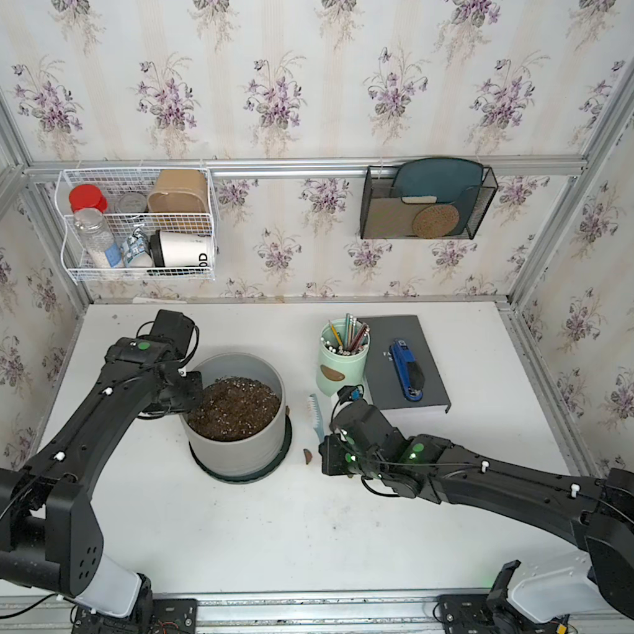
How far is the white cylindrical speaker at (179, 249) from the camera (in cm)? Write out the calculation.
Edge pixels: (147, 249), (211, 249)
Real size ~ 12.9 cm
Size in the image = 211 - 147 = 64 px
Focal length ~ 450 px
Distance from the camera = focal length * real size / size in the image = 450 * 12.9 / 64 = 90.7 cm
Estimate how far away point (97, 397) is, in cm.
52.6
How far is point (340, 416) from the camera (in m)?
0.680
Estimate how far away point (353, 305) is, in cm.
124.8
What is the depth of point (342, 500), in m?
0.884
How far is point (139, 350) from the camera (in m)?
0.599
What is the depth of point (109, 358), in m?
0.582
